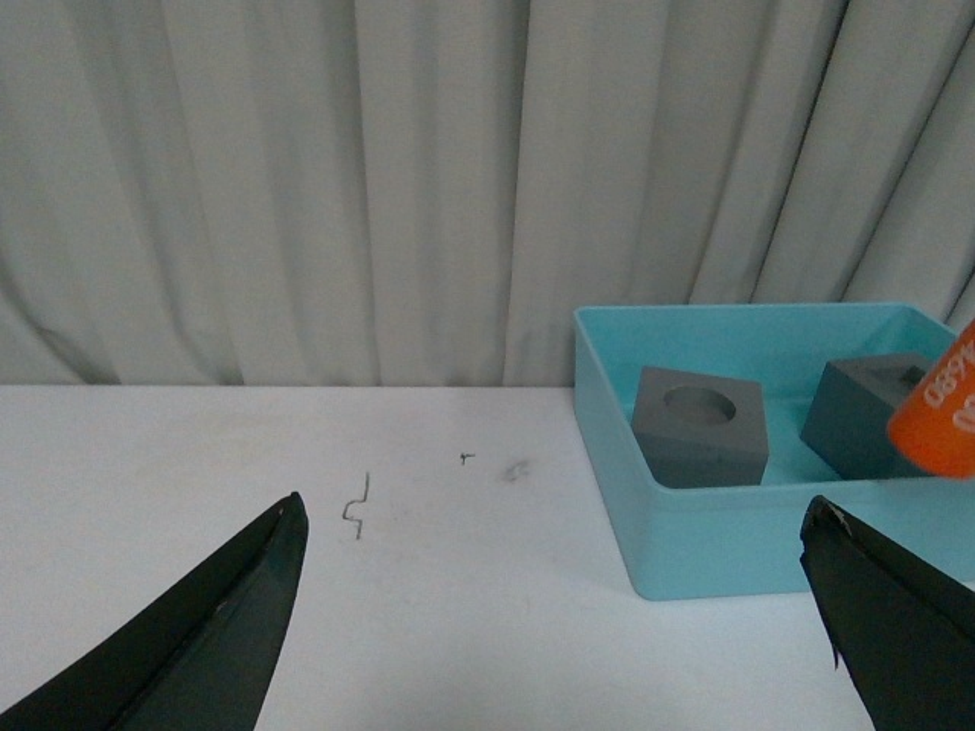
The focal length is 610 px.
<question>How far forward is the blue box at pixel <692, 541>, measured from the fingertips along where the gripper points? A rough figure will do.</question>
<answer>183 millimeters</answer>
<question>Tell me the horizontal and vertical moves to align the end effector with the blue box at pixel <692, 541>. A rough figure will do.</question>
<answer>right: 113 millimeters, down: 195 millimeters</answer>
